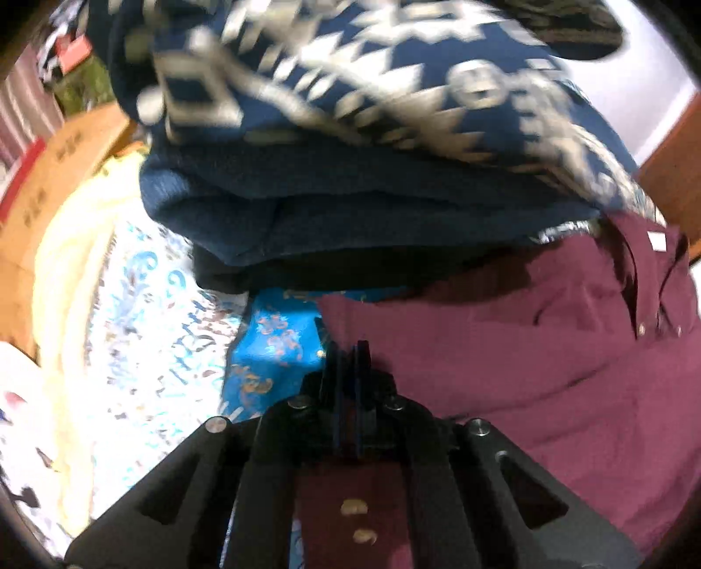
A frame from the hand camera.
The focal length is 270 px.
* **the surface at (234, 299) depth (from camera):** 16 cm
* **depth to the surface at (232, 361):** 14 cm
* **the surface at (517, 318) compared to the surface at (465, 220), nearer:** the surface at (465, 220)
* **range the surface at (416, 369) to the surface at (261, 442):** 9 cm
